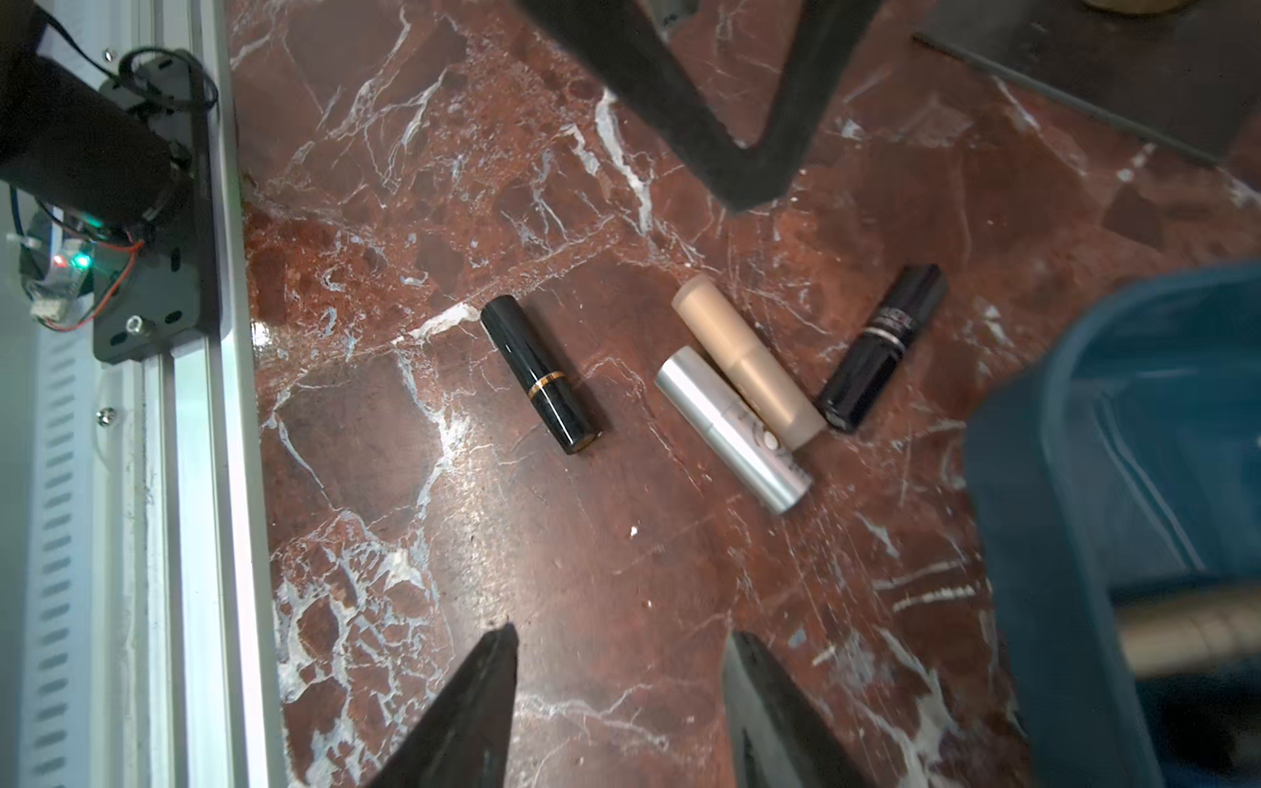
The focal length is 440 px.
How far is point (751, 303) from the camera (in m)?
0.217
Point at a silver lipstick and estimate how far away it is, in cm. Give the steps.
Position in the image: (693, 387)
Edges: (712, 448), (753, 412)
Size in the image = √((753 − 712)² + (448 − 412)²) = 55 px
Actual size ≈ 2.2 cm
Distance from the camera = focal length × actual size / size in the image = 440 × 2.2 / 55 = 17.6 cm
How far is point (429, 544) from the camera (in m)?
0.212
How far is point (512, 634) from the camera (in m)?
0.199
